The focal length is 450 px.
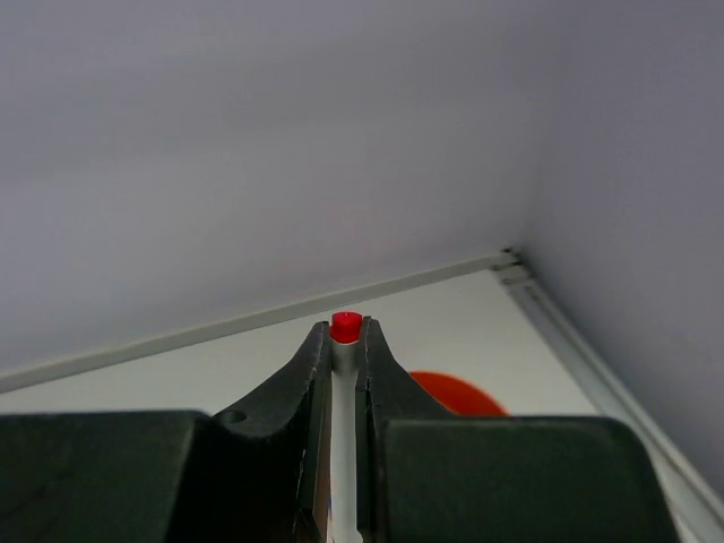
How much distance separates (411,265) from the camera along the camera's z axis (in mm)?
597

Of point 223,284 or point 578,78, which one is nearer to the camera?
point 578,78

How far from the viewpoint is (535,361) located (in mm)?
479

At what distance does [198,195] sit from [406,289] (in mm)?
274

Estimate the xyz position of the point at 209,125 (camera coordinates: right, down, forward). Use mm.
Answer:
(-142, -138, 410)

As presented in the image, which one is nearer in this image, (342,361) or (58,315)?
(342,361)

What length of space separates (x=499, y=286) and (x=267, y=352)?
0.30 m

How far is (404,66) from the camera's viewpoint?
42.9 cm

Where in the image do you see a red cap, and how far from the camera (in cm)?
(347,326), 13.4 cm

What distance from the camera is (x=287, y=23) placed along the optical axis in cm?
37.7

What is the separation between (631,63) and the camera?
38.2 cm

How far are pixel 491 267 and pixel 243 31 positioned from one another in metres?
0.41

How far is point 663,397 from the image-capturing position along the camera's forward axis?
1.431 ft

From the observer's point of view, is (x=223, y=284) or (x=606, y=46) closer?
(x=606, y=46)

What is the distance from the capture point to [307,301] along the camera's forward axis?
0.57 meters

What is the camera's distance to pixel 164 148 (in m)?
0.41

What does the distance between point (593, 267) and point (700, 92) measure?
212 mm

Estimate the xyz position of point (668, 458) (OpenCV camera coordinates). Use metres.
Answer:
(0.275, 0.166, 0.399)
